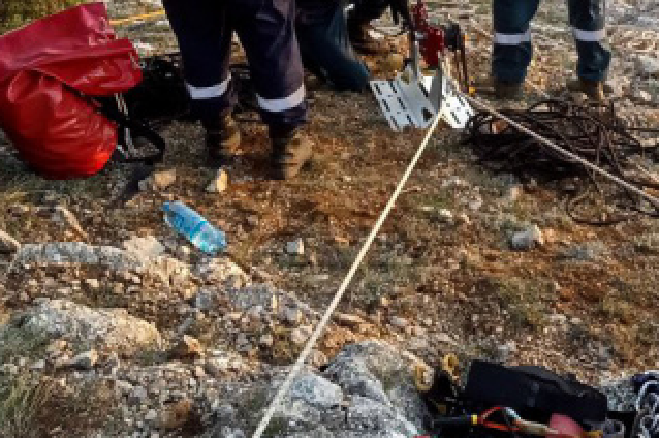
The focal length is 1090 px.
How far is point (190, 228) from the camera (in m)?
4.926
